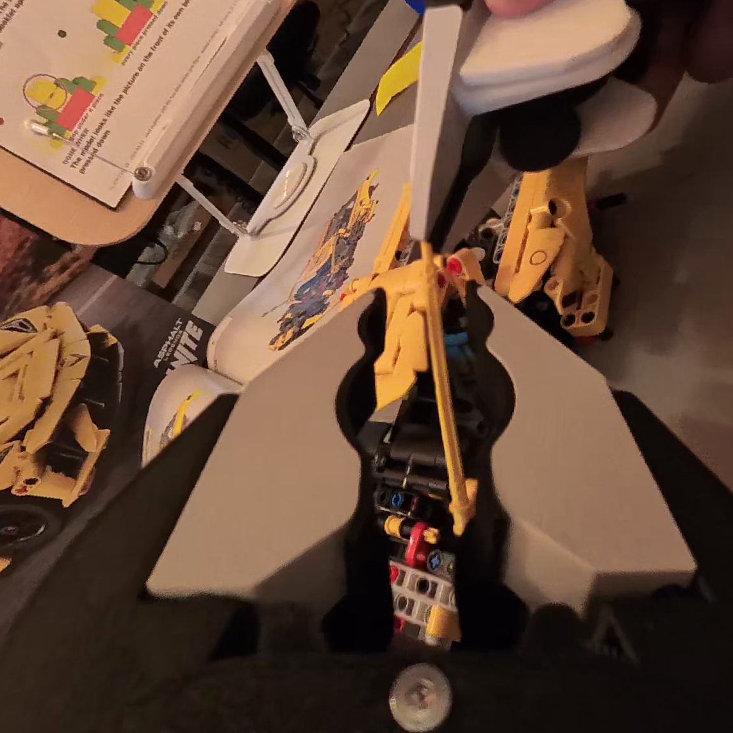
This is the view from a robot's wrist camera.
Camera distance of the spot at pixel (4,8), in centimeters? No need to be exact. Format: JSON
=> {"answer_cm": 43}
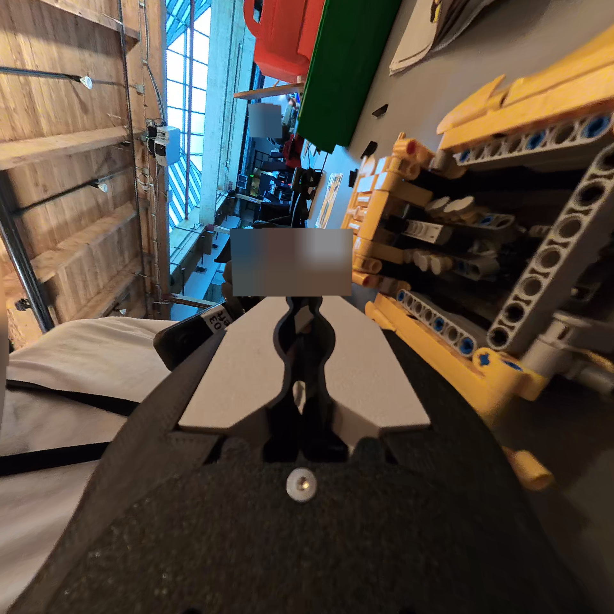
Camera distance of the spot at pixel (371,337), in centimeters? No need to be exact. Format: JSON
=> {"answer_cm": 9}
